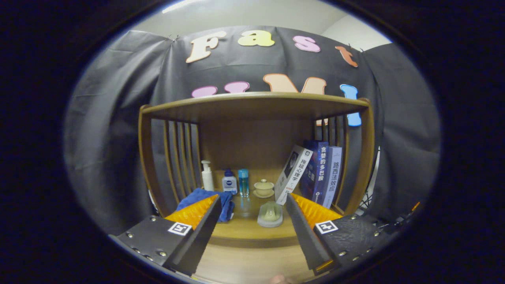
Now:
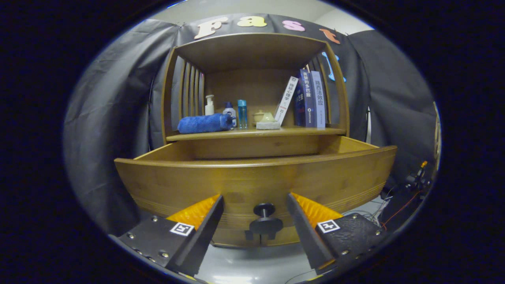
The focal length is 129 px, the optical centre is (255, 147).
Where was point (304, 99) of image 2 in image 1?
[315, 182]
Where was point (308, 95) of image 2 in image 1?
[321, 179]
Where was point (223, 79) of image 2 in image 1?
[220, 131]
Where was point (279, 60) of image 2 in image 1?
[291, 115]
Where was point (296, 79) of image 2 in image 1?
[310, 153]
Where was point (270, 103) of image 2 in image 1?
[275, 167]
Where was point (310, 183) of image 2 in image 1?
out of view
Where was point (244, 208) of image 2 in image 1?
out of view
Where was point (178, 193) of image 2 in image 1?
out of view
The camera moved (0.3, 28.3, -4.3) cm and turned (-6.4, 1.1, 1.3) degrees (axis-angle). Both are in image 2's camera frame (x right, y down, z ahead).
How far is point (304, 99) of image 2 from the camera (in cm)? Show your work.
Same point in image 1: (315, 182)
Lens distortion: too large to triangulate
Estimated depth ≈ 42.0 cm
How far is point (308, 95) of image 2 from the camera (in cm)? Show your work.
Same point in image 1: (321, 179)
Lens distortion: too large to triangulate
Estimated depth ≈ 41.0 cm
